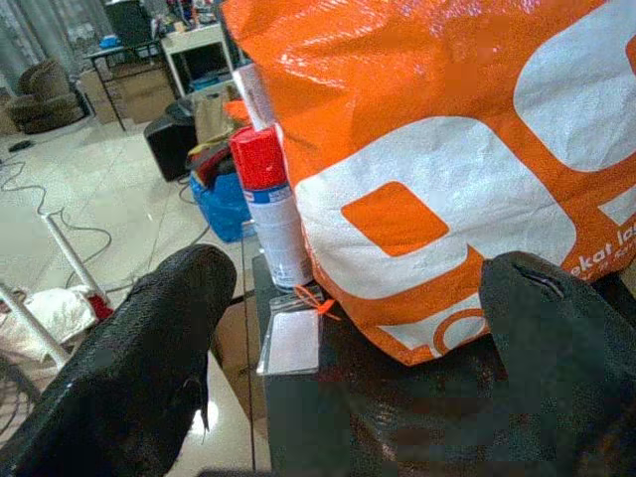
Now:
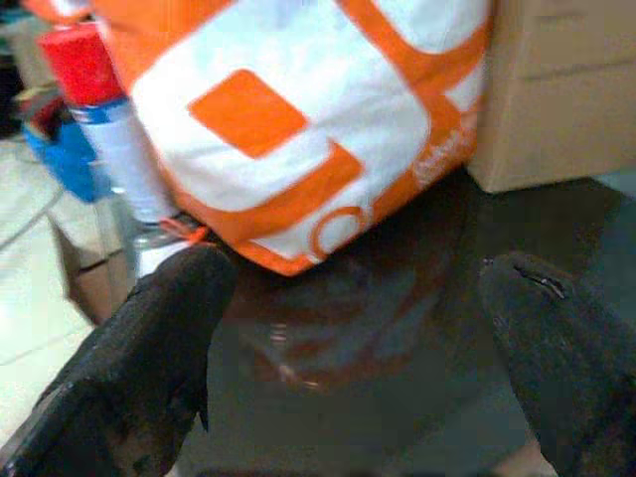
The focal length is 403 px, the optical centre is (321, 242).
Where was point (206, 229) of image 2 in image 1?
[333, 301]
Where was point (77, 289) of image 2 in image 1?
hidden
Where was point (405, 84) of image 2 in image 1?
[555, 199]
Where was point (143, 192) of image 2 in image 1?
[283, 261]
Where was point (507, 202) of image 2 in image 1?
out of view
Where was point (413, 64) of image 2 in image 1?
[566, 181]
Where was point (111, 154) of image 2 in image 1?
[265, 228]
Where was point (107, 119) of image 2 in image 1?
[268, 200]
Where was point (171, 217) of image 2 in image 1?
[303, 285]
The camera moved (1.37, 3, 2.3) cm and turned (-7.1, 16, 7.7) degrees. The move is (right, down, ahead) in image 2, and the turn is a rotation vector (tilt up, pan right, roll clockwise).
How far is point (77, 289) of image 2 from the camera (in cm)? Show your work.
Same point in image 1: hidden, so can't triangulate
Depth by eye ≈ 75.6 cm
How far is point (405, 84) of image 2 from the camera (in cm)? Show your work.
Same point in image 1: (555, 199)
Lens distortion: small
Corrected for the turn = (555, 199) rotated by (7.1, -16, -7.7) degrees = (416, 133)
Shift in y = 133 − 84 = 49 px
Pixels from centre = 133 − 242 = -109 px
Depth = (focal length × move down − pixels from centre × move ahead) ÷ shift = (403 × 3 − (-109) × 2.3) ÷ 49 = (1209 − (-250.7)) ÷ 49 = 1459.7 ÷ 49 = 29.8 cm
